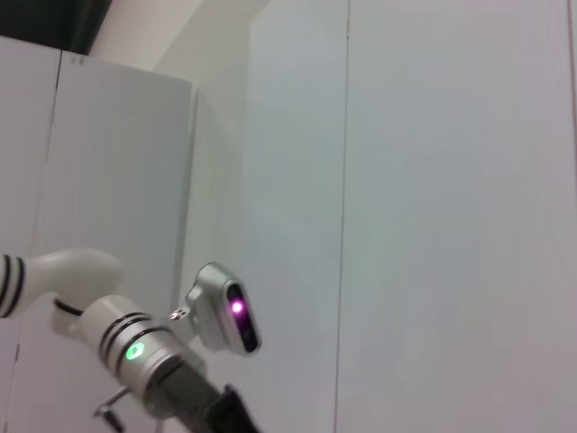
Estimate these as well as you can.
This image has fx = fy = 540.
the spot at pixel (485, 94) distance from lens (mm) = 598
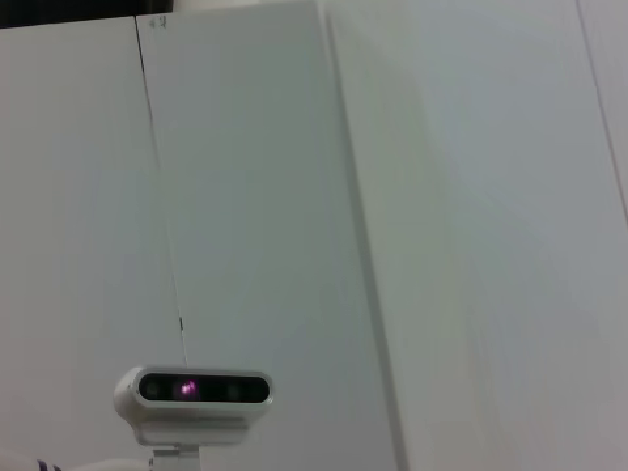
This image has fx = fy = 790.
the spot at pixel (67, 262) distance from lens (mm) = 1420
